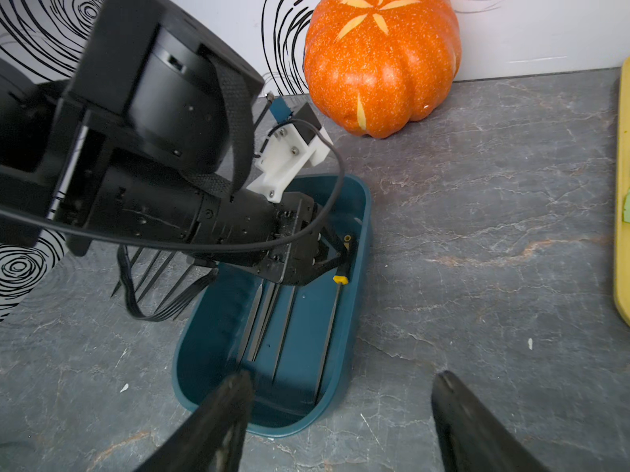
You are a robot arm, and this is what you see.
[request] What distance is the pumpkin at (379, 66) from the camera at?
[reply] Roughly 33.1 centimetres.
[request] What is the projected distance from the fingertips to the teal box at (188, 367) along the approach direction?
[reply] Around 10.6 centimetres forward.
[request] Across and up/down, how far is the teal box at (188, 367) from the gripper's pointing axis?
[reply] Shift 14.3 centimetres left and 12.7 centimetres down.
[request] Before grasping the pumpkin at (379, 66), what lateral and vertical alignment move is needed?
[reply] It needs 4.5 centimetres right and 11.3 centimetres up.
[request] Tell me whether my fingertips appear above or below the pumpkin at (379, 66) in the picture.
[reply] The fingertips appear below the pumpkin at (379, 66) in the picture.
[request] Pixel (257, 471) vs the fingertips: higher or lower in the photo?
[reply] In the photo, pixel (257, 471) appears lower than the fingertips.
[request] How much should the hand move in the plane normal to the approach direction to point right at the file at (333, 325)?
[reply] It's 1.0 centimetres left and 12.0 centimetres down in the gripper's frame.
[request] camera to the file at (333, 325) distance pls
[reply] Close to 28.2 centimetres.
